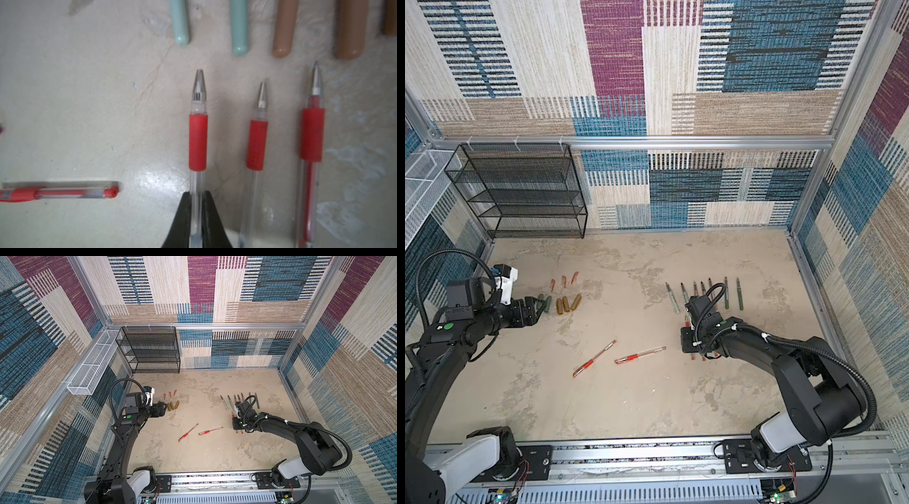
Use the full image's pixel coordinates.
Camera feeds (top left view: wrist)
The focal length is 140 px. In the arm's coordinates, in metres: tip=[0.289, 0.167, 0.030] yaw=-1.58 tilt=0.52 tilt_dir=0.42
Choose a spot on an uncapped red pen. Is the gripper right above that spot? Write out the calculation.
Uncapped red pen: pixel (197, 141)
Where the gripper would land: (194, 201)
Offset right in the image ≈ 0.007 m
Offset up in the image ≈ 0.041 m
Image right, in the arm's axes = (cos(yaw), sin(yaw)) = (cos(-1.58), sin(-1.58)) = (-0.009, -1.000)
Image up, in the arm's axes = (-sin(yaw), cos(yaw)) = (1.000, -0.009)
Move = offset right · image right + offset up · image up = 0.007 · (-0.009, -1.000) + 0.041 · (1.000, -0.009) = (0.041, -0.007) m
Target = tip + move = (0.289, 0.167) + (0.041, -0.007) = (0.330, 0.160) m
Length of the move = √(0.041² + (-0.007)²) = 0.042 m
Lined up (within 0.02 m)? 0.042 ≥ 0.02, so no
